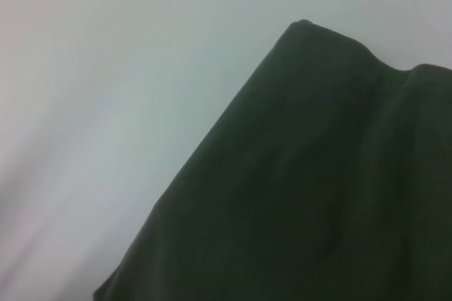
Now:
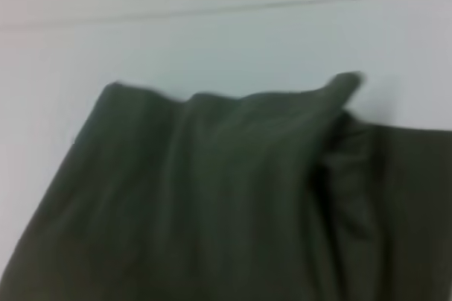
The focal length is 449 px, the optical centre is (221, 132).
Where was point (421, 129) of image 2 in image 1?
out of view
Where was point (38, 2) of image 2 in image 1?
out of view
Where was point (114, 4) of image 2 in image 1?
out of view
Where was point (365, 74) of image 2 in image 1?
out of view
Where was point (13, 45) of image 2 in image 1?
out of view
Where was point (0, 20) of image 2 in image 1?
out of view
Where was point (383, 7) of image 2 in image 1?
out of view
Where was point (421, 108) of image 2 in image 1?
out of view
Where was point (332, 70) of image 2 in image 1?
out of view
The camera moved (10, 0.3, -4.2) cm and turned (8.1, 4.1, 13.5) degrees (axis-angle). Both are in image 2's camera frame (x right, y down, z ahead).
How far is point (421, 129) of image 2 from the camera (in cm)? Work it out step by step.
Match in image 1: out of view, so can't triangulate
Depth by eye ≈ 26.2 cm
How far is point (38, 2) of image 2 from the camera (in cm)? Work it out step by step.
Match in image 1: out of view, so can't triangulate
Depth by eye ≈ 58.9 cm
